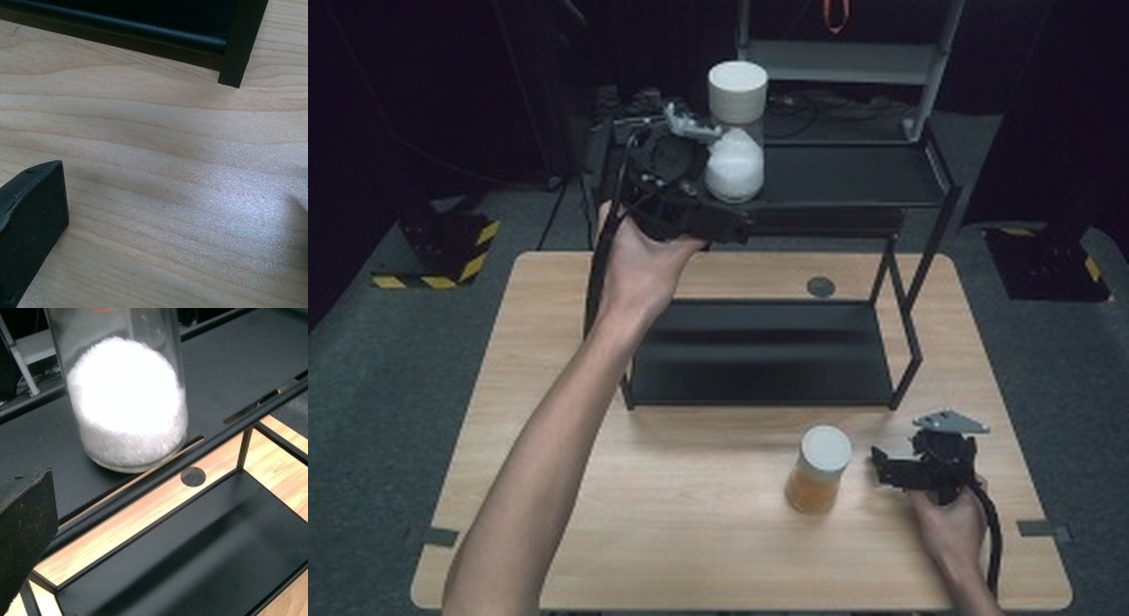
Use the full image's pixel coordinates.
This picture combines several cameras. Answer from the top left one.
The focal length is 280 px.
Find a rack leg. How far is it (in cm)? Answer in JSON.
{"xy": [235, 63], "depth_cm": 14.7}
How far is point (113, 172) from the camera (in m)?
0.137
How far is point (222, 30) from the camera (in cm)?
14.8
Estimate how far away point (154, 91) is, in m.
0.159
